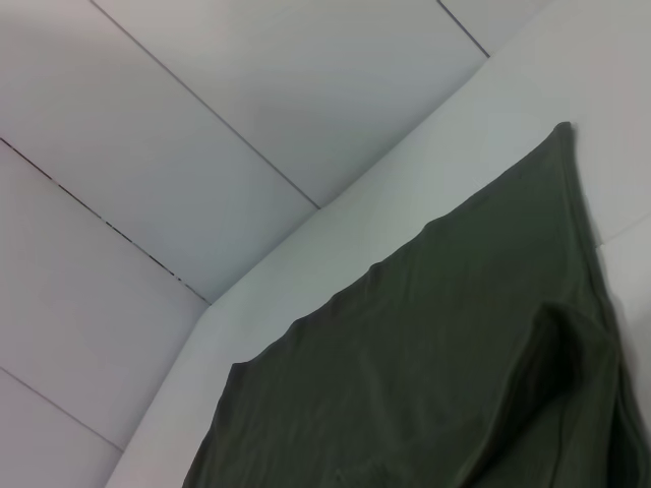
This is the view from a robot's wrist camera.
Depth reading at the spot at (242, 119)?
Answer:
43.3in
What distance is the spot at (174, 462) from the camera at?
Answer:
32.2in
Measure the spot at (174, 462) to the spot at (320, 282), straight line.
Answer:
12.0in
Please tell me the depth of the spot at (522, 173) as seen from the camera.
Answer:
22.7in
